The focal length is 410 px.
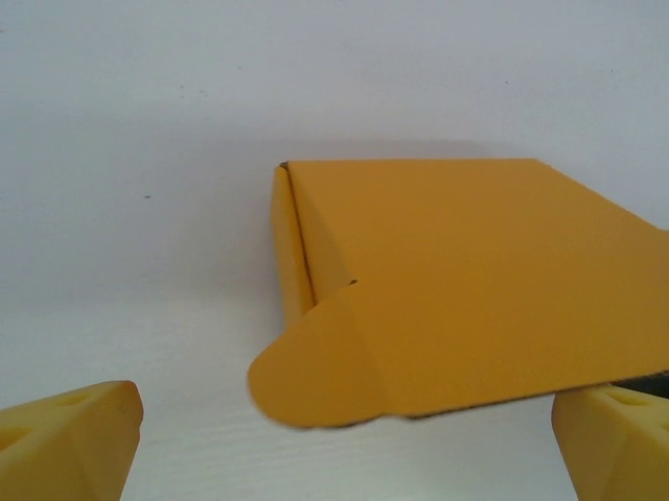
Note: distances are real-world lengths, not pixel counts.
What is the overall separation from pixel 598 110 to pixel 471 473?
26.8 centimetres

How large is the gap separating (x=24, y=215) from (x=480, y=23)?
0.303 meters

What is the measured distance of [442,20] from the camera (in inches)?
10.96

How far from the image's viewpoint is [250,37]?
0.238 metres

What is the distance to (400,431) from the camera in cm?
21.2

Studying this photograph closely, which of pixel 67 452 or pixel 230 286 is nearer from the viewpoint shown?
pixel 67 452

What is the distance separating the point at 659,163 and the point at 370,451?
299mm

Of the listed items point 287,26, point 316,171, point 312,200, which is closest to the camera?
point 312,200

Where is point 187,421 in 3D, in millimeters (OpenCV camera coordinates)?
(-66, 79, 188)

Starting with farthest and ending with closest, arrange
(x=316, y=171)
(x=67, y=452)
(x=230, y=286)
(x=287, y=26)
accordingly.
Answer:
(x=287, y=26) → (x=230, y=286) → (x=316, y=171) → (x=67, y=452)

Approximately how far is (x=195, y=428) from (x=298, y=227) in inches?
4.17

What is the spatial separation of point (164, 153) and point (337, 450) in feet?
0.571

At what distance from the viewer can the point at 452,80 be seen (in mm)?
270

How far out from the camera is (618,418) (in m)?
0.072

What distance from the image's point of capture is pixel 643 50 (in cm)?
32.5

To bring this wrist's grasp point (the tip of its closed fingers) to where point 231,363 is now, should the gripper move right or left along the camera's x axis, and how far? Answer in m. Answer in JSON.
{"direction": "left", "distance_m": 0.050}

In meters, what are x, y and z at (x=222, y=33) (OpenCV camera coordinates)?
(-0.062, -0.124, 0.233)

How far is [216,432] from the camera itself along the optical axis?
0.190 metres

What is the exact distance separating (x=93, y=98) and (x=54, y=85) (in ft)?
0.061

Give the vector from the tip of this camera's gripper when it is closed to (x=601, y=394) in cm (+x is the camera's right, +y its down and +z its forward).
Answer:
(5.1, -0.6, -1.4)

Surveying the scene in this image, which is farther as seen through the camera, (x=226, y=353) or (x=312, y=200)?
(x=226, y=353)

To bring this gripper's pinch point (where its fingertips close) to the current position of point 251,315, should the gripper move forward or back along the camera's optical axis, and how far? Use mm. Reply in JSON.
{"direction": "forward", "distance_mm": 113}

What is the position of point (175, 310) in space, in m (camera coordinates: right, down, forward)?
(-0.075, 0.029, 0.197)

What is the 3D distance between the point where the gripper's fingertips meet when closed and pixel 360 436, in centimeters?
12.8

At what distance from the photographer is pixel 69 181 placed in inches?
7.73

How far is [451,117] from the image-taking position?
264 millimetres

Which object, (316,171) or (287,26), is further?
(287,26)
